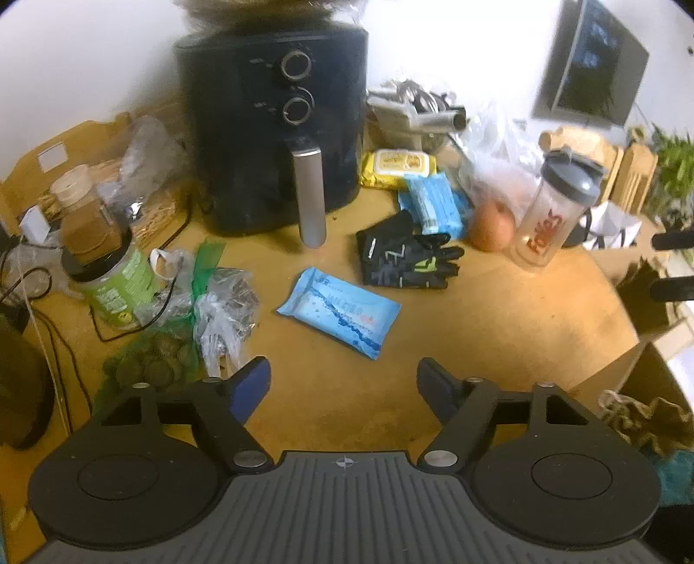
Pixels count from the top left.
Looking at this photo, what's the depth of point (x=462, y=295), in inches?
15.5

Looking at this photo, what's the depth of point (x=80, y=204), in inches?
8.8

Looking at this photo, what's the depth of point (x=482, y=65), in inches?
28.6

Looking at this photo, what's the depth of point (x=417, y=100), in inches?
18.4

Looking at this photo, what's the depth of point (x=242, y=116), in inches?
11.4

